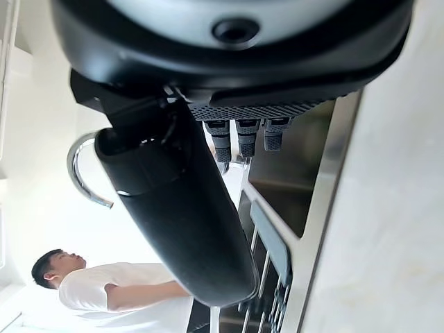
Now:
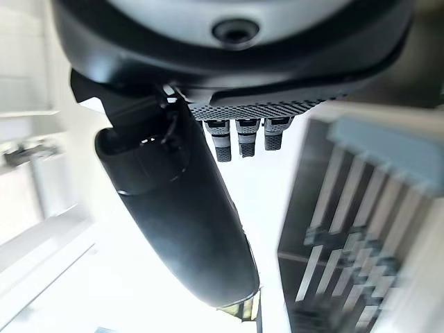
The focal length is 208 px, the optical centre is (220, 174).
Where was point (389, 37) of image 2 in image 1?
on the gripper
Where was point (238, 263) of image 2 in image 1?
on the gripper
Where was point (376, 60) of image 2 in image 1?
on the gripper
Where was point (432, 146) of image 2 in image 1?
[284, 241]
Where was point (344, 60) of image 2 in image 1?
on the gripper
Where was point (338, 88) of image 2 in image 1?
on the gripper
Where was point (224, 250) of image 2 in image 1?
on the gripper
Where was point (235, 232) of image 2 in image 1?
on the gripper
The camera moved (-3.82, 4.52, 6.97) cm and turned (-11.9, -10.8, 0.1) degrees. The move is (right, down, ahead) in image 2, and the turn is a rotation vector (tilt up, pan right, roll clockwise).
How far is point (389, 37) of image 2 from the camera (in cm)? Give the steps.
In image 1: it moves with the camera, so can't triangulate
Depth by eye ≈ 4.5 cm
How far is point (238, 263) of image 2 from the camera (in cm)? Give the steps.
In image 1: it moves with the camera, so can't triangulate
Depth by eye ≈ 7.8 cm
